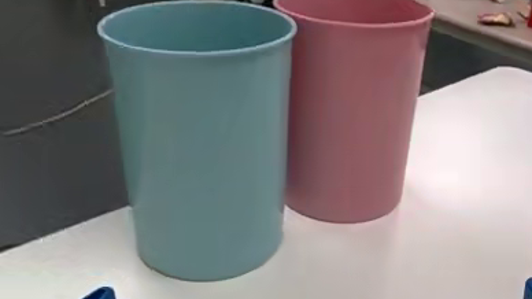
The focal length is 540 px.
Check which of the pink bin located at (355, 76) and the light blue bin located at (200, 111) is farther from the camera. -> the pink bin
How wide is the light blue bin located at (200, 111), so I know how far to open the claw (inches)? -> approximately 5.5 in
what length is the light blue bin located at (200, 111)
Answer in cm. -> approximately 26.6 cm
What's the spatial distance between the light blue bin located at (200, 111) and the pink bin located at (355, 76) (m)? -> approximately 0.160 m
